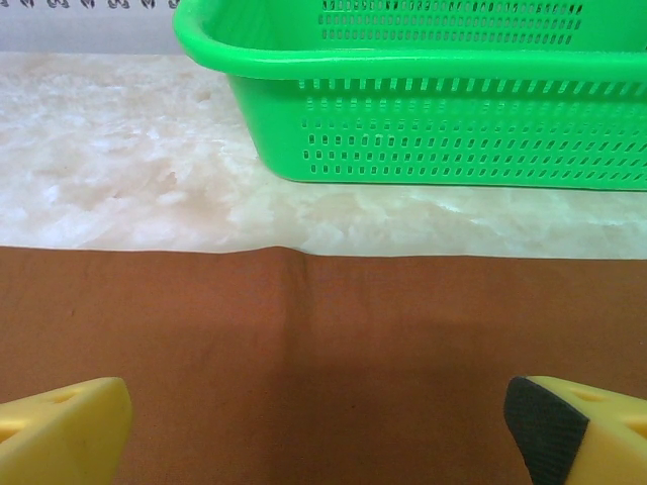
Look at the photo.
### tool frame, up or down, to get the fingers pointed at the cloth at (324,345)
Down.

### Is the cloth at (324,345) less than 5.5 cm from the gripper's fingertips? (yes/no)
No.

